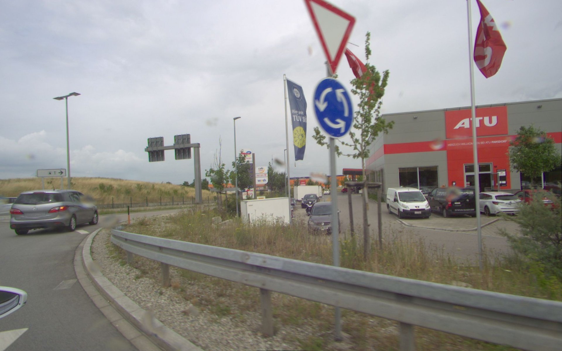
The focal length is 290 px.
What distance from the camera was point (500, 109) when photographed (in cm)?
2800

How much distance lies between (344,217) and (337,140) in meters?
20.0

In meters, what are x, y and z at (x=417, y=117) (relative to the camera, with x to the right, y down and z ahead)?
(13.98, -6.24, 29.56)

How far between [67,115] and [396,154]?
2861 cm

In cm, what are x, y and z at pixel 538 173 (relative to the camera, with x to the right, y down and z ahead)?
(1436, -42, 1606)

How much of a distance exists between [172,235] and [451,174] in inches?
1119

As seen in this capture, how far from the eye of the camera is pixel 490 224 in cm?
1573

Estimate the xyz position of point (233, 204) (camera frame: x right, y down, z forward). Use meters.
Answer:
(-3.91, 1.88, 23.58)

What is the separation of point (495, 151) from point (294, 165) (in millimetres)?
24480

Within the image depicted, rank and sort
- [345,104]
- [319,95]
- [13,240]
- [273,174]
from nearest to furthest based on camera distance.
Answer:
[319,95] → [345,104] → [13,240] → [273,174]

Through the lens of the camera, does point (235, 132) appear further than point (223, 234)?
Yes

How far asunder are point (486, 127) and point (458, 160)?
154 inches

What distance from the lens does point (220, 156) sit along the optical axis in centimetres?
2153

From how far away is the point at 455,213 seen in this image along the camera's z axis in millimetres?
17710

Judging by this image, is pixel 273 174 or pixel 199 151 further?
pixel 273 174

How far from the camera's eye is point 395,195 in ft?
66.7

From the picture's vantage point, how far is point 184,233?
29.8ft

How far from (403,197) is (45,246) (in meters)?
19.7

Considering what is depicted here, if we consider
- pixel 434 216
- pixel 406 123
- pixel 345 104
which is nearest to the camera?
pixel 345 104

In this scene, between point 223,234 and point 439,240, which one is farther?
point 439,240

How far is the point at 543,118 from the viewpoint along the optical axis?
27290 millimetres

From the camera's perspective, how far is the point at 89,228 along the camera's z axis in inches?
470

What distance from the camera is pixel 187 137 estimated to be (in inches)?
1424
